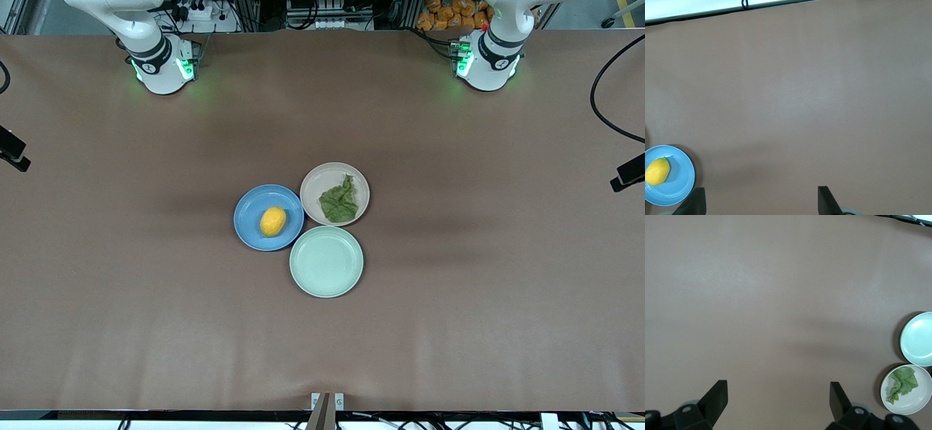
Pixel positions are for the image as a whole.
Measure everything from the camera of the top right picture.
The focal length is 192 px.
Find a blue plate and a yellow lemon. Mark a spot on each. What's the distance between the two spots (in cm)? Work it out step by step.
Blue plate: at (677, 182), depth ≈ 62.4 cm
Yellow lemon: at (657, 171), depth ≈ 58.0 cm
Gap across the image ≈ 6.3 cm
Depth gap = 62.4 - 58.0 = 4.4 cm
Distance = sqrt(gap across the image^2 + depth gap^2) = sqrt(6.3^2 + 4.4^2) = 7.7 cm
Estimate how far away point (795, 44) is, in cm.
62.6
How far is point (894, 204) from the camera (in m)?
0.632
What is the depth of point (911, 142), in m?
0.628
